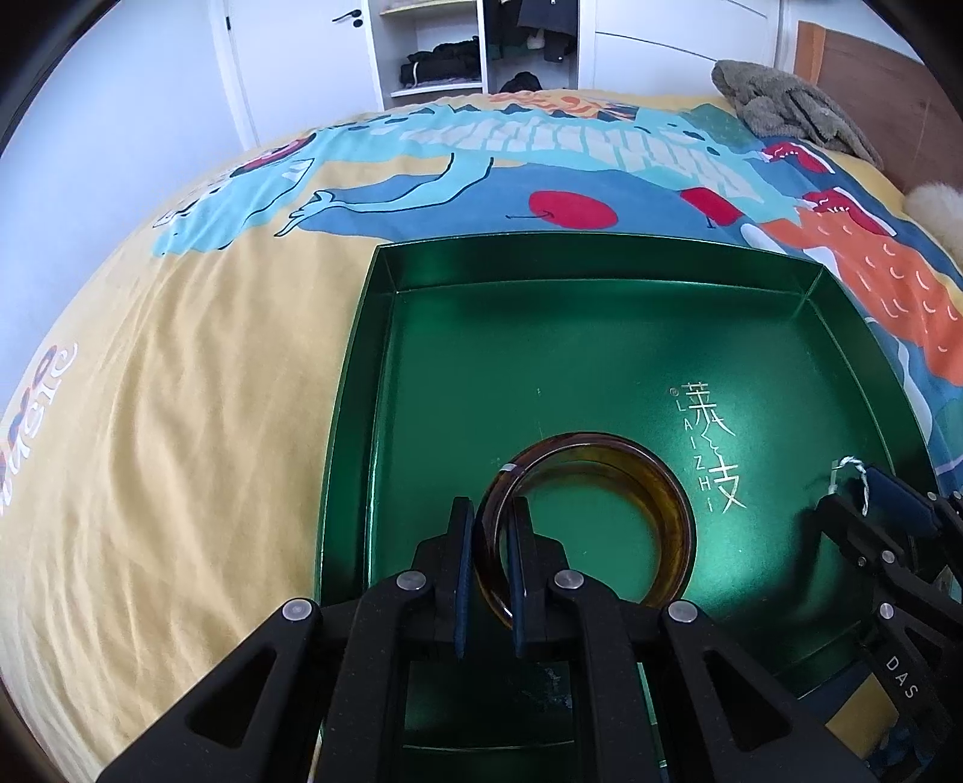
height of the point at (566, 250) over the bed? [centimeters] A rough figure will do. 2
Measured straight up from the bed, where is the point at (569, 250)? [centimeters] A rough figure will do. 2
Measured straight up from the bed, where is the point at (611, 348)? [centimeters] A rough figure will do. 0
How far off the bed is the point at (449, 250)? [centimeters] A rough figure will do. 2
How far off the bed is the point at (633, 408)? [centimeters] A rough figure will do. 0
